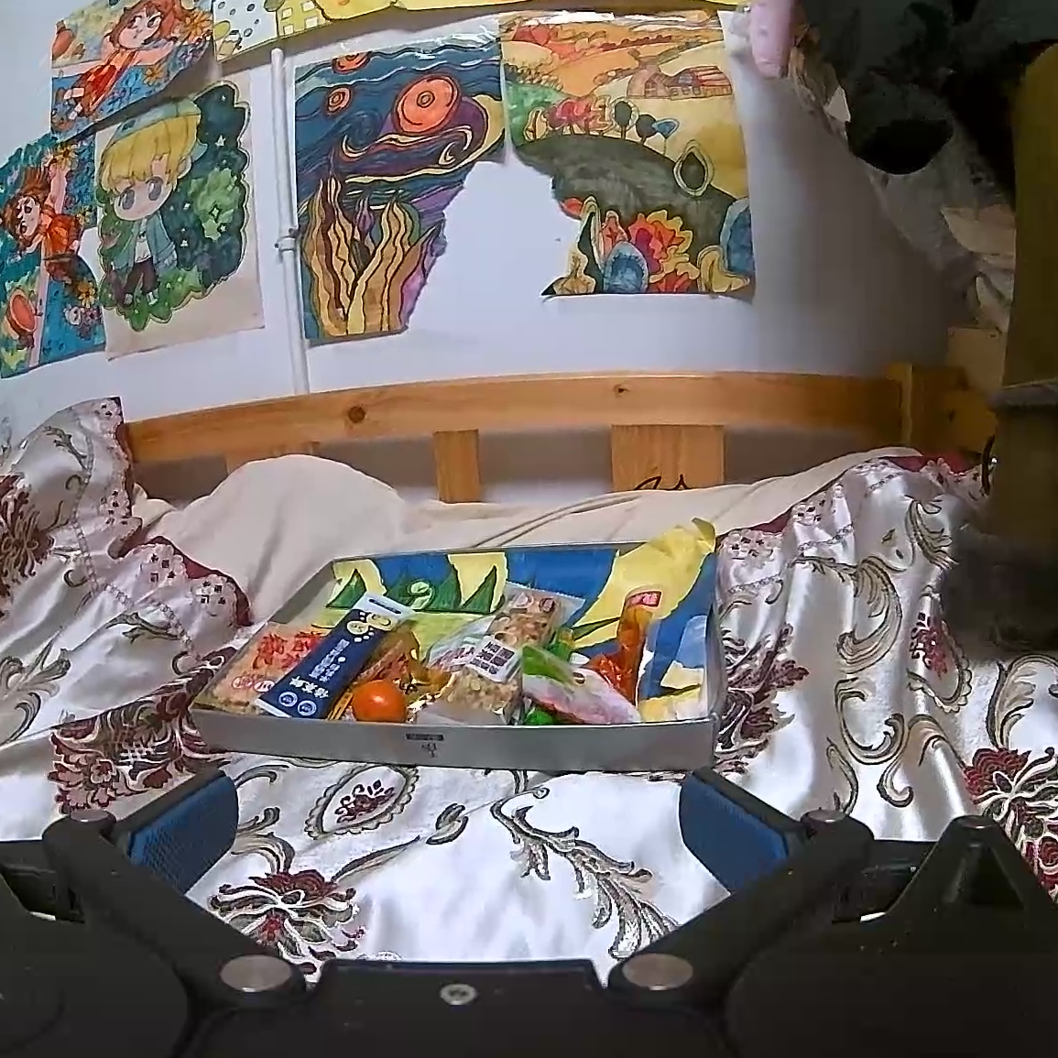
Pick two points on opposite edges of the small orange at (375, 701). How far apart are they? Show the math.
Physical span ≈ 3.5 cm
Edges: (350, 701), (406, 701)
Apparent span = 406 - 350 = 56 px
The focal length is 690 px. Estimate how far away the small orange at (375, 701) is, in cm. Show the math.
Distance = focal length × physical span / apparent span = 690 × 3.5 / 56 = 43.1 cm
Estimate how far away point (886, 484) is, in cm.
45.4
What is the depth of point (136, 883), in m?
0.070
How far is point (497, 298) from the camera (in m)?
0.714
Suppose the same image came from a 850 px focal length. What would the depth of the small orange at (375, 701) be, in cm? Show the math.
Distance = focal length × physical span / apparent span = 850 × 3.5 / 56 = 53.1 cm
